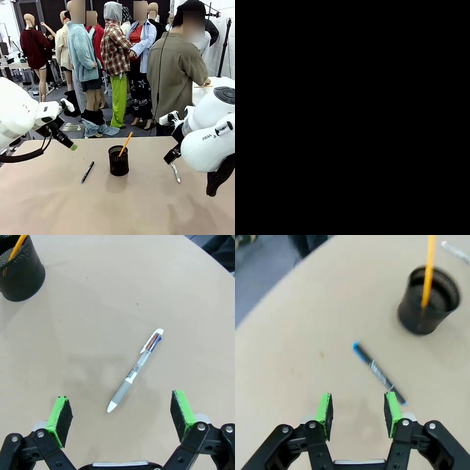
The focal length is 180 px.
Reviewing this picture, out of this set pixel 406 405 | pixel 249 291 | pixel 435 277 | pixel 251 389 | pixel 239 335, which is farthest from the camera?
pixel 249 291

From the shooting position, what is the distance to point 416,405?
10.91 inches

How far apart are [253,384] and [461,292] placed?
46.9 cm

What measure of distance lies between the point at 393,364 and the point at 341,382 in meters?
0.094

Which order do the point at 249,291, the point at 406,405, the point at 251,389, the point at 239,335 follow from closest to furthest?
the point at 406,405 → the point at 251,389 → the point at 239,335 → the point at 249,291

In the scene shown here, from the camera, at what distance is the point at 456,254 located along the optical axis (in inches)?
13.32

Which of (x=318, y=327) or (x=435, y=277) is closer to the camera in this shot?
(x=435, y=277)

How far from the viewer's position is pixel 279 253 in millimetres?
1516

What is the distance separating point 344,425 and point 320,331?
0.559 ft

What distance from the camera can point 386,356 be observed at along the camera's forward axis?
0.299 meters

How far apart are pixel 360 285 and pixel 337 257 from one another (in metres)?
0.094

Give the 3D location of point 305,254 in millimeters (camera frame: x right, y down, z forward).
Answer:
(-333, -691, 1092)

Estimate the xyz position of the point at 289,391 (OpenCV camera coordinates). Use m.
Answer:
(-0.113, 0.070, 0.296)

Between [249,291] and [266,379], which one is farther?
[249,291]

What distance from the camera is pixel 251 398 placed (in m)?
0.297

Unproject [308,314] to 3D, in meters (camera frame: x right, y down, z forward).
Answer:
(-0.085, -0.073, 0.326)

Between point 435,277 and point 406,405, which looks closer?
point 435,277

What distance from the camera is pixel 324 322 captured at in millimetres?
321

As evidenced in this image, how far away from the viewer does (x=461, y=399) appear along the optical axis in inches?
10.71

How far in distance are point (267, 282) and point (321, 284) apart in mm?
1418

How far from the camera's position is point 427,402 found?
27.6 cm

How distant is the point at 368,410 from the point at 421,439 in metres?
0.194

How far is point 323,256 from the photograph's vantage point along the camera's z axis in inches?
14.12
